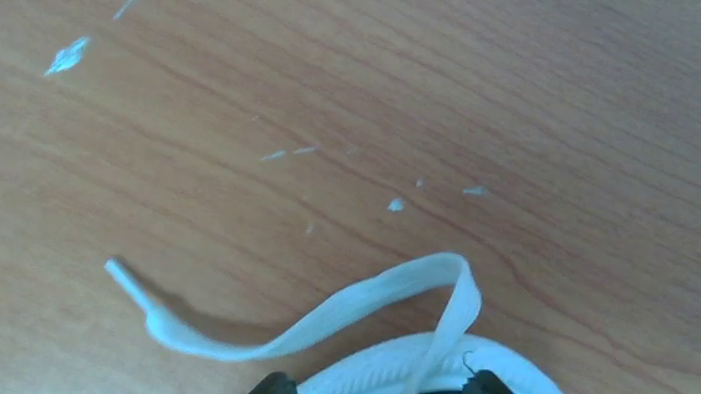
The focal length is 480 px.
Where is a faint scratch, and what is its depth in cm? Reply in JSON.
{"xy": [69, 57], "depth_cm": 13.3}
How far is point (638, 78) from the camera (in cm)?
15.4
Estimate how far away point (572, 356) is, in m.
0.148
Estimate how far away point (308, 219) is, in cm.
14.0
